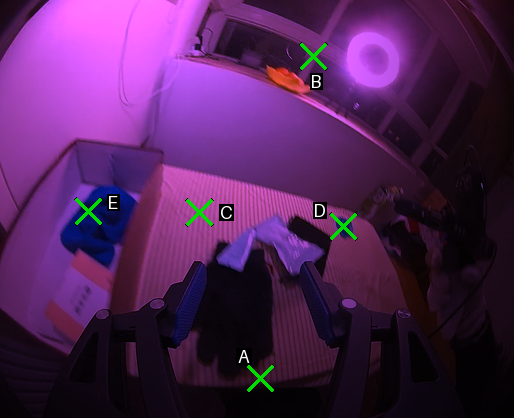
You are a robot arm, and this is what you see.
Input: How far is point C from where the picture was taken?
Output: 35.5 centimetres
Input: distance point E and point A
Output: 34.5 centimetres
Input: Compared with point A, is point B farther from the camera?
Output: Yep
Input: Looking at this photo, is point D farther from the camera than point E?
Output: Yep
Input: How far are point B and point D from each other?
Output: 122.7 centimetres
